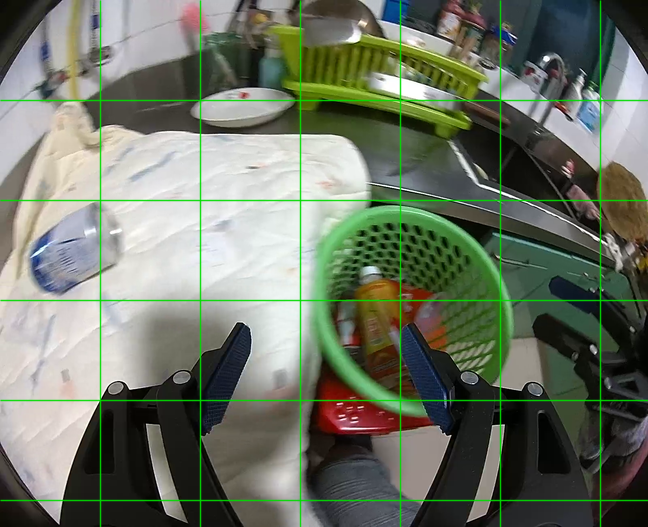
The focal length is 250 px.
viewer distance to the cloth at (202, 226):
8.8 inches
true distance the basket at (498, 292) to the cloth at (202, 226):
14.7 inches
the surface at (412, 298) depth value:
14.4 inches
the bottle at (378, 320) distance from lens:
12.3 inches
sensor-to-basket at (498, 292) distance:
11.1 inches
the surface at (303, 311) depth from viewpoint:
7.9 inches
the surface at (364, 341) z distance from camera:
12.3 inches
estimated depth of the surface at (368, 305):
13.1 inches
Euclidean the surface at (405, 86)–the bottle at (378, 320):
15.5 inches
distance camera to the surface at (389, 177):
13.0 inches
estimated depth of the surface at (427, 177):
13.7 inches
